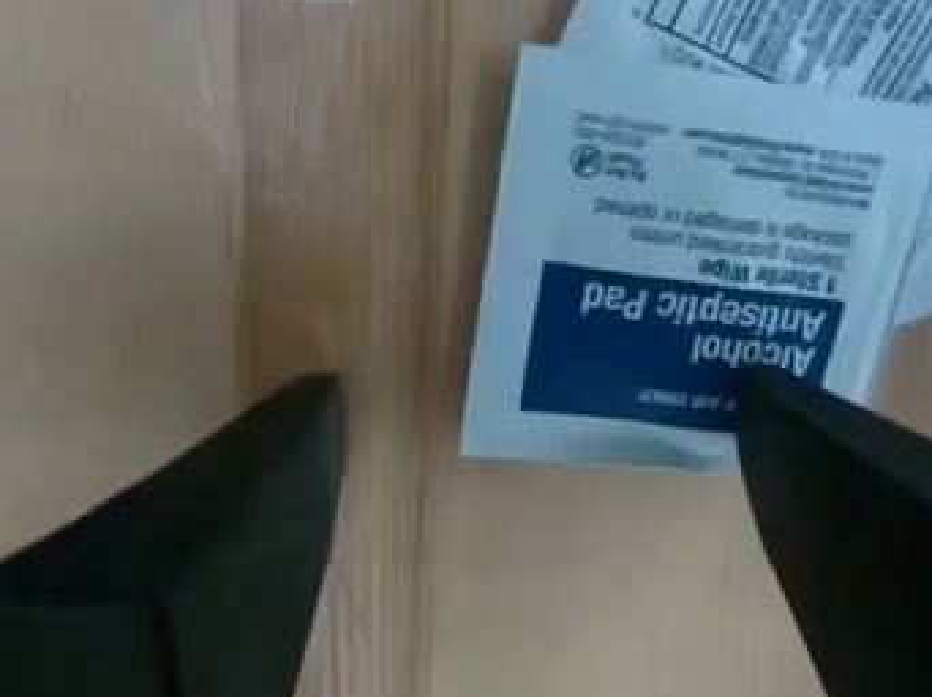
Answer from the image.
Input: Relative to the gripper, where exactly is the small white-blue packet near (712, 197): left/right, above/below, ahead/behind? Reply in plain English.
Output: Travel 1.5 cm right, 2.9 cm up and 0.3 cm back.
